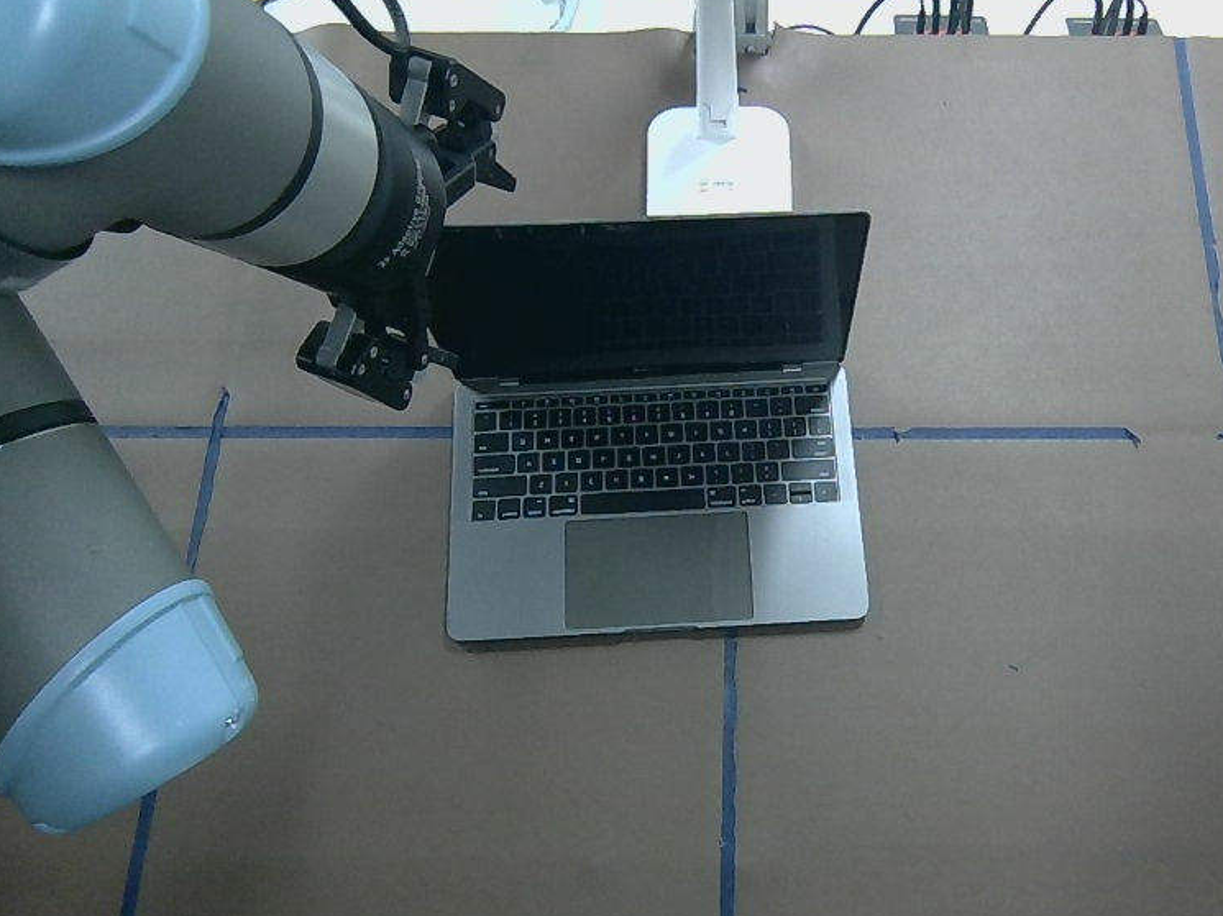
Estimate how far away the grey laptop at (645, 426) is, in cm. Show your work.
Actual size ≈ 30.3 cm
Edge pixels: (449, 432), (841, 420)
Size in the image = sqrt((841 - 449)^2 + (432 - 420)^2) = 392 px
Focal length ≈ 1150 px
Distance from the camera = focal length * actual size / size in the image = 1150 * 30.3 / 392 = 88.9 cm
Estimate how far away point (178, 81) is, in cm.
29.3
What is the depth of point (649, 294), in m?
0.926
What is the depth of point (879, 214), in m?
0.976
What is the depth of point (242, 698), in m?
0.353
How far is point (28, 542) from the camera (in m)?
0.314
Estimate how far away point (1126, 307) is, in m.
0.942
